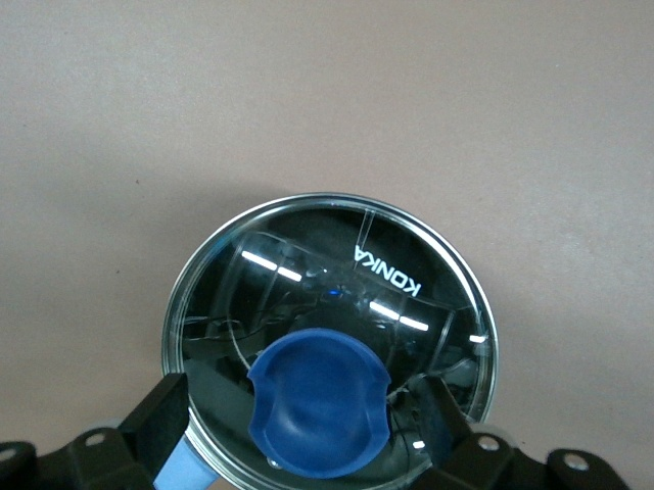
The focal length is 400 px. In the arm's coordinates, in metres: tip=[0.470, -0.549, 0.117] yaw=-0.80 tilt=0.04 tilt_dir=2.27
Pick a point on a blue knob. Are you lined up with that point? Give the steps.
Blue knob: at (320, 403)
Where the gripper would land: (305, 398)
Offset right in the picture ≈ 0.006 m
Offset up in the picture ≈ -0.001 m
Picture right, in the arm's axes = (cos(yaw), sin(yaw)) = (cos(-0.80), sin(-0.80)) = (0.697, -0.717)
Picture up, in the arm's axes = (-sin(yaw), cos(yaw)) = (0.717, 0.697)
Move = offset right · picture right + offset up · picture up = 0.006 · (0.697, -0.717) + (-0.001) · (0.717, 0.697) = (0.003, -0.005) m
Target = tip + move = (0.470, -0.549) + (0.003, -0.005) = (0.473, -0.554) m
Length of the move = √(0.003² + (-0.005)²) = 0.006 m
Lined up (within 0.02 m)? 0.006 < 0.02, so yes
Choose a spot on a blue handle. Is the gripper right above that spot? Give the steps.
Blue handle: at (184, 471)
Where the gripper would land: (305, 398)
Offset right in the picture ≈ -0.074 m
Offset up in the picture ≈ -0.065 m
Picture right, in the arm's axes = (cos(yaw), sin(yaw)) = (cos(-0.80), sin(-0.80)) = (0.697, -0.717)
Picture up, in the arm's axes = (-sin(yaw), cos(yaw)) = (0.717, 0.697)
Move = offset right · picture right + offset up · picture up = -0.074 · (0.697, -0.717) + (-0.065) · (0.717, 0.697) = (-0.098, 0.008) m
Target = tip + move = (0.470, -0.549) + (-0.098, 0.008) = (0.372, -0.541) m
Length of the move = √((-0.098)² + 0.008²) = 0.098 m
Lined up (within 0.02 m)? 0.098 ≥ 0.02, so no
